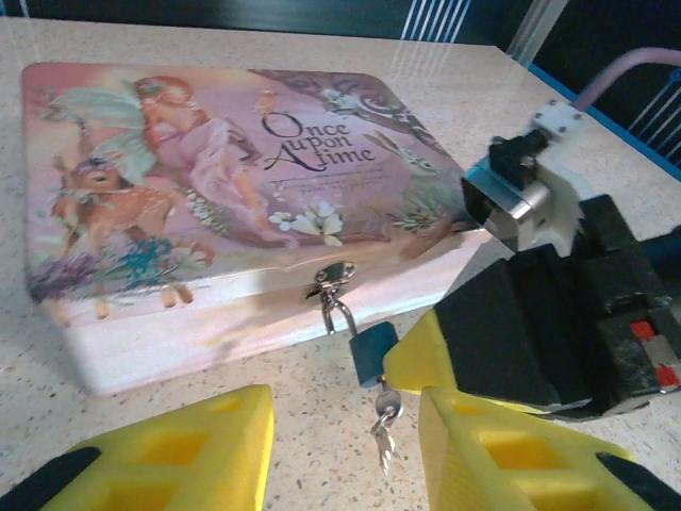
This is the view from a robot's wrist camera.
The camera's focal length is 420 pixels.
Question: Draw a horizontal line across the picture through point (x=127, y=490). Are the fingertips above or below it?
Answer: above

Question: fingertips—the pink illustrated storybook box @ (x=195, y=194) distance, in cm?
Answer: 14 centimetres

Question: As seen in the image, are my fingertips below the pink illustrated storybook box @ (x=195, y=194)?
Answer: yes

